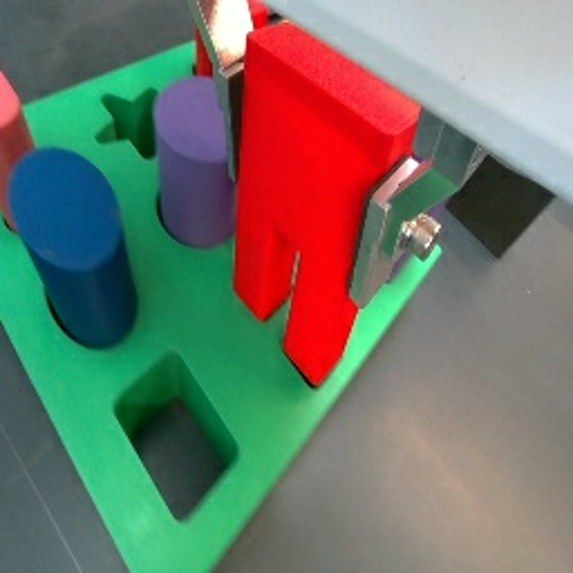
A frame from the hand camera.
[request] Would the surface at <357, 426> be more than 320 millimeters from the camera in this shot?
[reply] no
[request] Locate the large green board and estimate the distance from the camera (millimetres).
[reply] <278, 421>, 171 millimeters
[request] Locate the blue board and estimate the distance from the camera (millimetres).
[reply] blue board not found
